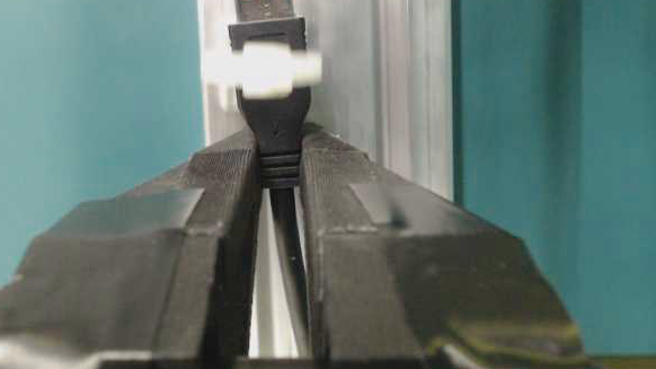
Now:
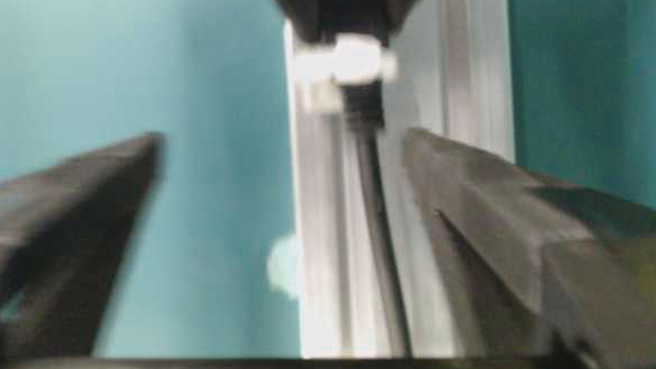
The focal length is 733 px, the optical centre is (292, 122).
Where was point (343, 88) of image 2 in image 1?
moved
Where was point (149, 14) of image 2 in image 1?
[51, 6]
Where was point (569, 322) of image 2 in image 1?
on the gripper
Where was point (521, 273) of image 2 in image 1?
on the gripper
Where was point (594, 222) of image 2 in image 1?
on the gripper
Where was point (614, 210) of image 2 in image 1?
on the gripper
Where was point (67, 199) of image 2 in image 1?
on the gripper
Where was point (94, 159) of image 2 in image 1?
on the gripper
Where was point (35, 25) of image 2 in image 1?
out of view
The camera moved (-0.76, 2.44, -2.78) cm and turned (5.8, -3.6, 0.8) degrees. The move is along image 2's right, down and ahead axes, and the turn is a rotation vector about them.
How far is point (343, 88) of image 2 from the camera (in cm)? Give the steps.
Same point in image 1: it moved, so can't triangulate
Estimated depth ≈ 16.4 cm
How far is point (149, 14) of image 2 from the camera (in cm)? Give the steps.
Same point in image 1: (51, 6)
Lens distortion: small
Corrected for the turn = (51, 6) rotated by (-5.8, 3.6, -0.8) degrees = (102, 86)
Parallax in y = 86 − 14 = 72 px
Pixels from centre = 86 − 122 = -36 px
Depth = (focal length × move down − pixels from centre × move ahead) ÷ parallax = (733 × 2.44 − (-36) × (-2.78)) ÷ 72 = (1788.52 − 100.08) ÷ 72 = 1688.44 ÷ 72 = 23.5 cm
